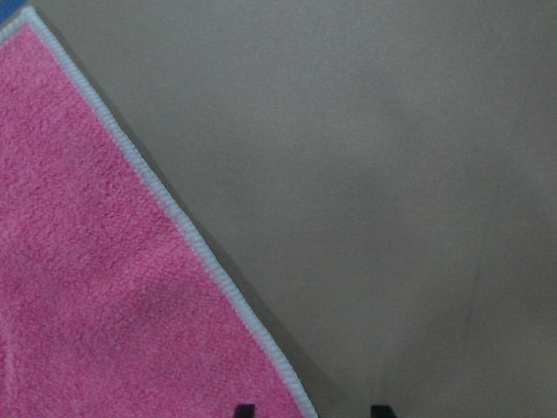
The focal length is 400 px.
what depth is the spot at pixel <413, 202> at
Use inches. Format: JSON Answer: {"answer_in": 6.3}
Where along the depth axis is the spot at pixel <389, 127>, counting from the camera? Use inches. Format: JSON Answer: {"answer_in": 6.5}
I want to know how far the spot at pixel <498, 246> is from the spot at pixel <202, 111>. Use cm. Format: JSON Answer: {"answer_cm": 13.4}
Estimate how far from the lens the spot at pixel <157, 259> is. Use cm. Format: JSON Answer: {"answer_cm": 17.6}
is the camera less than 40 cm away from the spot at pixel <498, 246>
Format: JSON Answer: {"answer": true}
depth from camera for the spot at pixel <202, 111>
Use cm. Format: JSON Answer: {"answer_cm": 17.9}
